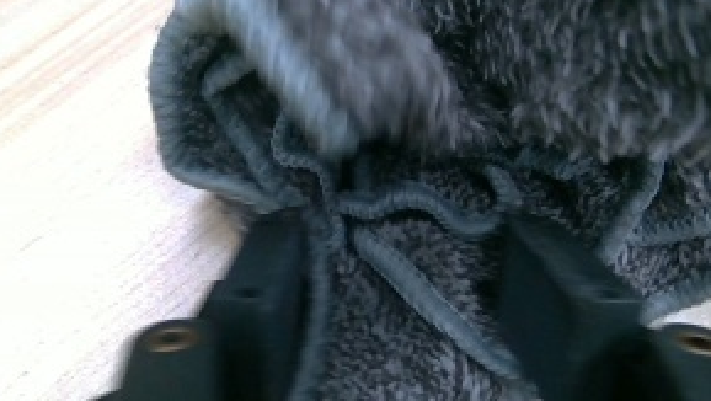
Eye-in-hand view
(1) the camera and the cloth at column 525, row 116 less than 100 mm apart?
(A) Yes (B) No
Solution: A
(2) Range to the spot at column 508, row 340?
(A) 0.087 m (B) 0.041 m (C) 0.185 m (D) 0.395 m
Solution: A
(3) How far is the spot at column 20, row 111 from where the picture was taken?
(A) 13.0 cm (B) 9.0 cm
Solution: A
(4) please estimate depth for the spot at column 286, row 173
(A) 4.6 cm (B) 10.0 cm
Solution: B
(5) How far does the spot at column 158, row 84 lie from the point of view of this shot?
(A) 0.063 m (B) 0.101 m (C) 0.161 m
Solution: B
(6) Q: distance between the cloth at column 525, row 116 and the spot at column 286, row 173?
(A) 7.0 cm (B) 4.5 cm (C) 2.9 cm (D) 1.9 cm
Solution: B
